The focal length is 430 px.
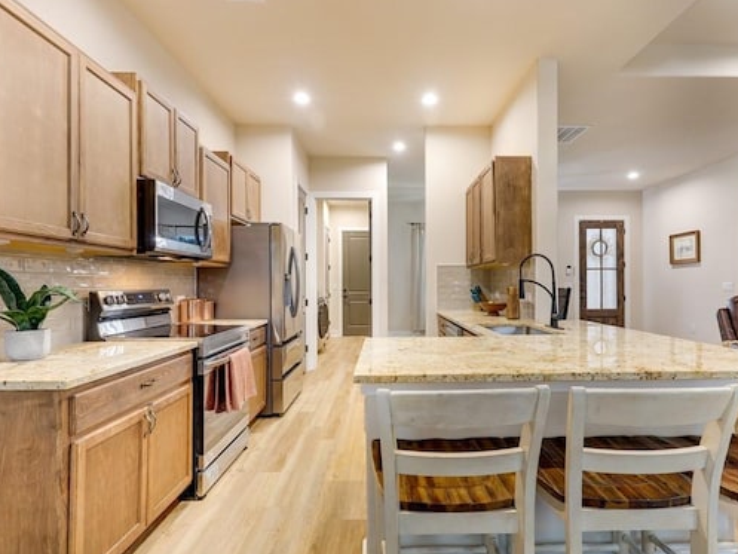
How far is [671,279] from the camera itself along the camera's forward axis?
6.83 m

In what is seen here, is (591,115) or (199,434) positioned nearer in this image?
(199,434)

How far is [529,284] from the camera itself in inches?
137

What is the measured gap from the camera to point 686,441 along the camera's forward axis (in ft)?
4.74

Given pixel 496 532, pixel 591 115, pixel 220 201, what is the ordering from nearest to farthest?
pixel 496 532 → pixel 220 201 → pixel 591 115

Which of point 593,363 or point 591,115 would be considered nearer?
point 593,363

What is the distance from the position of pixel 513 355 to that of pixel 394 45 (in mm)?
2532

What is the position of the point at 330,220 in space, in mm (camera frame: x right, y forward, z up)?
(-733, 8588, 1097)

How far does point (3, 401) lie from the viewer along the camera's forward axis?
1.48 metres

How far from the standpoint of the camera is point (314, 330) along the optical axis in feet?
18.1

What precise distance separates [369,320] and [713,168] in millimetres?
6144

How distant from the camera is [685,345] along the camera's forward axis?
1.76 m

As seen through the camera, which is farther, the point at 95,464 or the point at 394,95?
the point at 394,95

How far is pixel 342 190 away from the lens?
587cm

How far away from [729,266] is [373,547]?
21.0 ft

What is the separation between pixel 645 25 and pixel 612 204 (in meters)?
5.63

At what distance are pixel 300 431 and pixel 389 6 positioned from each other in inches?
119

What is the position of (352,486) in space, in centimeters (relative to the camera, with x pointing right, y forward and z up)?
(-9, 248, -122)

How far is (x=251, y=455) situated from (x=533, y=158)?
300 cm

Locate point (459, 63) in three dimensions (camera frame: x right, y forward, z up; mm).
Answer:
(713, 3373, 1660)

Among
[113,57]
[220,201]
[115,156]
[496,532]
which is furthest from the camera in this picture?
[220,201]

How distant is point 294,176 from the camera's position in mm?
4943

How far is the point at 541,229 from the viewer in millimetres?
3215
